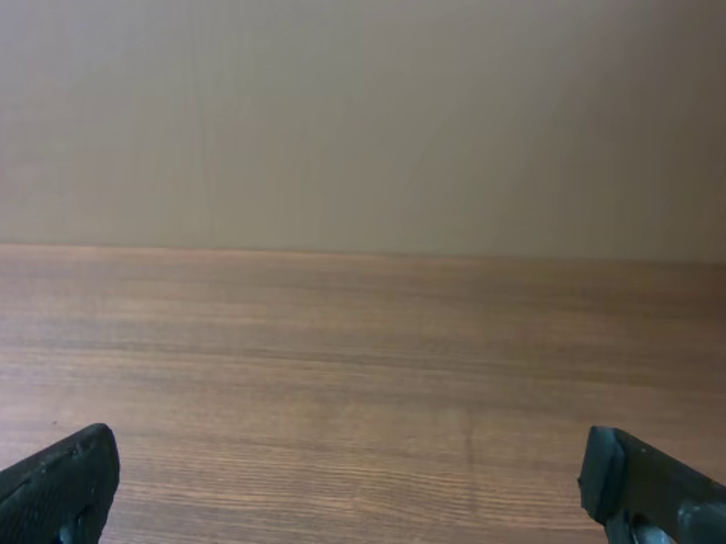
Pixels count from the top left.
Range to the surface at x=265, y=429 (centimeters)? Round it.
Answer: 35 cm
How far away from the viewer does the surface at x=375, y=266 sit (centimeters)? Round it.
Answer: 60 cm
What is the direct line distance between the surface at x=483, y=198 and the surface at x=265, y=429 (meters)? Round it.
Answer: 0.38 m
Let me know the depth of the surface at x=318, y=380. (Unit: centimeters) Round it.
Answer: 40 cm
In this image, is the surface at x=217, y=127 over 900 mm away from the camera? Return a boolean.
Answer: False
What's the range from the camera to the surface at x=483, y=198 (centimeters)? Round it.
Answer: 59 cm
